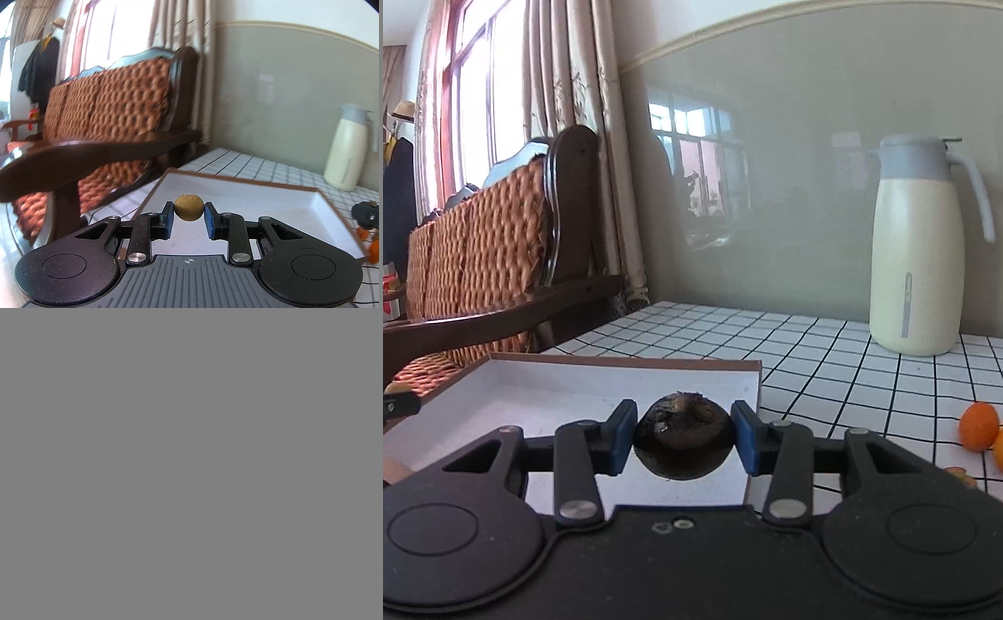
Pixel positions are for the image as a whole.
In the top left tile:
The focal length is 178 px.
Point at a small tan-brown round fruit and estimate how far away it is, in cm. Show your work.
Pixel: (189, 207)
Edge pixels: (174, 208), (204, 208)
Span in pixels = 204 - 174 = 30 px
Real span: about 2.3 cm
Distance from the camera = focal length * real span / span in pixels = 178 * 2.3 / 30 = 13.6 cm
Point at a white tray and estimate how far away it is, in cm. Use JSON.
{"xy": [272, 201], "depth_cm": 32.7}
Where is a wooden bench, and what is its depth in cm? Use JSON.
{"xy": [106, 113], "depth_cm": 73.5}
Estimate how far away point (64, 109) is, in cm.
102.1
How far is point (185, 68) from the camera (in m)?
0.580
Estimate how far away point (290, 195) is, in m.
0.317
